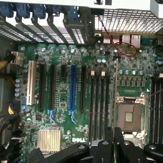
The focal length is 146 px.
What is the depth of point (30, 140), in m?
0.290
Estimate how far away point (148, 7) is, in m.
0.151
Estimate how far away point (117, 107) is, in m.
0.297
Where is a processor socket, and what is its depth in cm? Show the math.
Pixel: (130, 115)
Edges: (128, 130), (129, 104)
Apparent size = sqrt((129 - 128)^2 + (130 - 104)^2) = 26 px
Real size: about 5.5 cm
Depth = focal length * real size / apparent size = 146 * 5.5 / 26 = 30.9 cm
